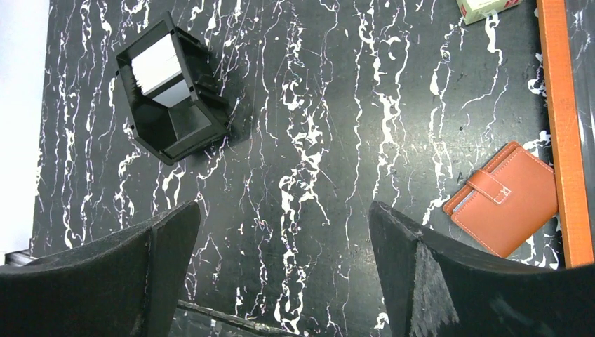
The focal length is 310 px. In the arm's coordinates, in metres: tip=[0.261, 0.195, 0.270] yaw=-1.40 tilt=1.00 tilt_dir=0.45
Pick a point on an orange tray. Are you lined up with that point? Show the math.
Orange tray: pixel (560, 126)
Spot straight below the gripper: (369, 197)
Gap right in the picture ≈ 0.191 m
Gap up in the picture ≈ 0.068 m
Picture right, in the arm's axes = (cos(yaw), sin(yaw)) = (cos(-1.40), sin(-1.40)) = (0.170, -0.985)
Picture up, in the arm's axes = (-sin(yaw), cos(yaw)) = (0.985, 0.170)
Move = gap right × picture right + gap up × picture up = 0.191 × (0.170, -0.985) + 0.068 × (0.985, 0.170) = (0.099, -0.177) m
Target = tip + move = (0.261, 0.195) + (0.099, -0.177) = (0.360, 0.018) m
Distance to move = √(0.099² + (-0.177)²) = 0.203 m
Lined up (within 0.02 m)? 0.203 ≥ 0.02, so no
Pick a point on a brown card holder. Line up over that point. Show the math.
Brown card holder: pixel (509, 200)
Spot straight below the gripper: (369, 197)
Gap right in the picture ≈ 0.148 m
Gap up in the picture ≈ -0.003 m
Picture right, in the arm's axes = (cos(yaw), sin(yaw)) = (cos(-1.40), sin(-1.40)) = (0.170, -0.985)
Picture up, in the arm's axes = (-sin(yaw), cos(yaw)) = (0.985, 0.170)
Move = gap right × picture right + gap up × picture up = 0.148 × (0.170, -0.985) + (-0.003) × (0.985, 0.170) = (0.022, -0.146) m
Target = tip + move = (0.261, 0.195) + (0.022, -0.146) = (0.283, 0.049) m
Distance to move = √(0.022² + (-0.146)²) = 0.148 m
Lined up before moving (within 0.02 m)? 0.148 ≥ 0.02, so no
